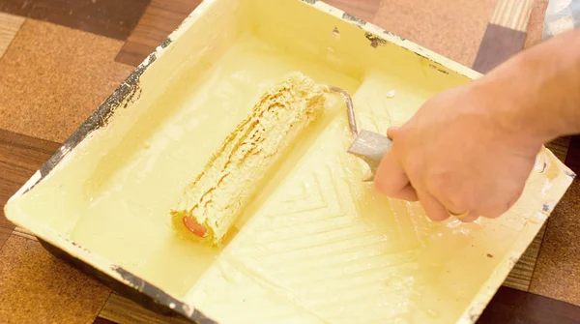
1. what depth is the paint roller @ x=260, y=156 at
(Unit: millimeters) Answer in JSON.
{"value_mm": 870}
